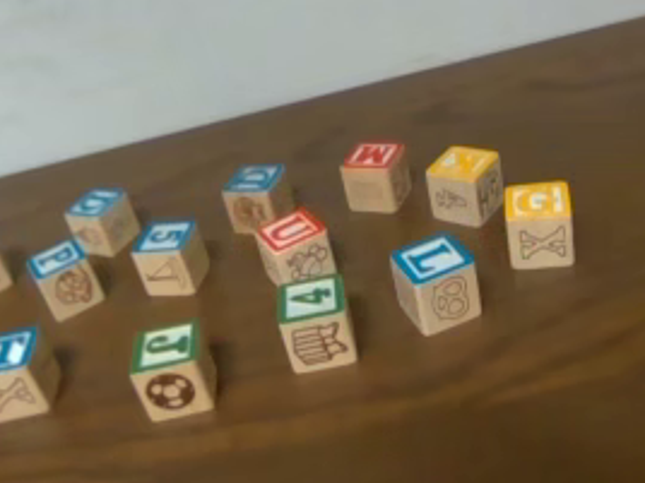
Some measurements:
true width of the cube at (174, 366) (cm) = 3.5
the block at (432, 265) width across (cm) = 3.6
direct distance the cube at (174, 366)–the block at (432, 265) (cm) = 12.2
